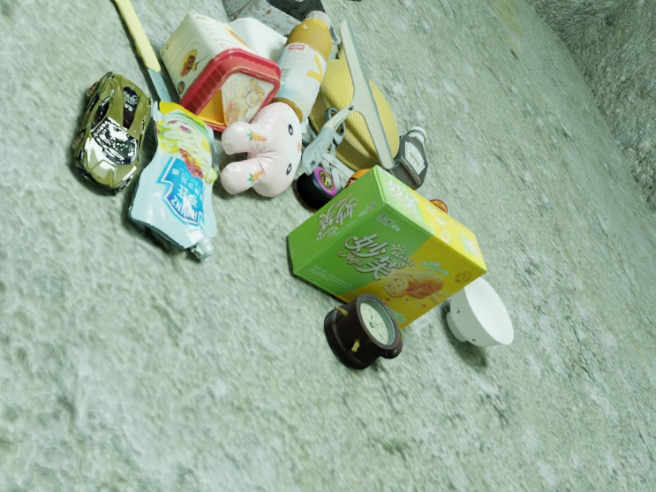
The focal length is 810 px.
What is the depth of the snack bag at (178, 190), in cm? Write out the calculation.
Opposite edges: (196, 115), (165, 239)
Real size ≈ 14.1 cm
Size in the image = √((196 - 165)² + (239 - 115)²) = 128 px
Distance = focal length · real size / size in the image = 810 · 14.1 / 128 = 89.2 cm
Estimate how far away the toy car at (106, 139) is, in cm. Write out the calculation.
Opposite edges: (128, 78), (98, 186)
Real size ≈ 11.7 cm
Size in the image = √((128 - 98)² + (186 - 78)²) = 112 px
Distance = focal length · real size / size in the image = 810 · 11.7 / 112 = 84.6 cm
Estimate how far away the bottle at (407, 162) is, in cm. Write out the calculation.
Opposite edges: (421, 127), (405, 183)
Real size ≈ 10.3 cm
Size in the image = √((421 - 405)² + (183 - 127)²) = 58 px
Distance = focal length · real size / size in the image = 810 · 10.3 / 58 = 143.8 cm
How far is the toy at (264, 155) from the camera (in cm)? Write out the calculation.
Opposite edges: (270, 103), (269, 198)
Real size ≈ 11.8 cm
Size in the image = √((270 - 269)² + (198 - 103)²) = 95 px
Distance = focal length · real size / size in the image = 810 · 11.8 / 95 = 100.6 cm
